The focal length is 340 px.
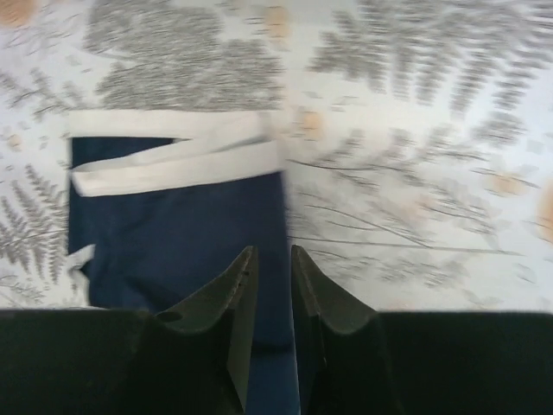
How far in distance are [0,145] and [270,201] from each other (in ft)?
0.68

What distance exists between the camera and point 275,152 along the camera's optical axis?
0.658ft

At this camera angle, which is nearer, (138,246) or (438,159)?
(438,159)

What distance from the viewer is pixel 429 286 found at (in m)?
0.20

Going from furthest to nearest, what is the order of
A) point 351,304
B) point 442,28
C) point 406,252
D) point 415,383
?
point 406,252
point 442,28
point 351,304
point 415,383

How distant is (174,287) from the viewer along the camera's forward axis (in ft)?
0.70

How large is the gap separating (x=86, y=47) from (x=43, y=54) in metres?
0.03

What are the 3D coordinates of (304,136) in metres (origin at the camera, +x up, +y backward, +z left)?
(0.043, -0.196, -0.016)

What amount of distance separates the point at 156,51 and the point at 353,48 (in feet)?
0.38

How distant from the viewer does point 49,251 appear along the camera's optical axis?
0.26 m

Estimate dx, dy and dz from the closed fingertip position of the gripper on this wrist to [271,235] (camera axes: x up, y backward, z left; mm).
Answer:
(5, -48, 2)

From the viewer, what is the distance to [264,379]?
20.0 cm

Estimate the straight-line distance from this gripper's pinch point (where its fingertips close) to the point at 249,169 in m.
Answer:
0.07

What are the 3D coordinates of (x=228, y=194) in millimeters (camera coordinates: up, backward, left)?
(10, -201, 28)

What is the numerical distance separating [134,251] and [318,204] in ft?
0.39

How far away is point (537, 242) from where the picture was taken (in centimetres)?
18.2

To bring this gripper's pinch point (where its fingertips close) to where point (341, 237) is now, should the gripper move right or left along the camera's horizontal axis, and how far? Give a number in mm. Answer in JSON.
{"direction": "right", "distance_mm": 40}

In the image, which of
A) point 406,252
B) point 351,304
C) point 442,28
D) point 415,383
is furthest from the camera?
point 406,252

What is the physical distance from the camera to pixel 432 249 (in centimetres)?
19.5

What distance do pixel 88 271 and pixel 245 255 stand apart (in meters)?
0.15

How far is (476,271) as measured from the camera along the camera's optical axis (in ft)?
0.63

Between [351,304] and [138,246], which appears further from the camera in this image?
[138,246]

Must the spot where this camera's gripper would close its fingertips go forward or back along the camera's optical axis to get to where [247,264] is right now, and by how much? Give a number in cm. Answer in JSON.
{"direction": "back", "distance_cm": 2.8}

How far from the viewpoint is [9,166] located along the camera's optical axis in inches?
9.67

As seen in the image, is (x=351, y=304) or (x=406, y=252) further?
(x=406, y=252)

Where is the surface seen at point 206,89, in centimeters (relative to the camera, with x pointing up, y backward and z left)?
(7.3, -20.3, 4.2)
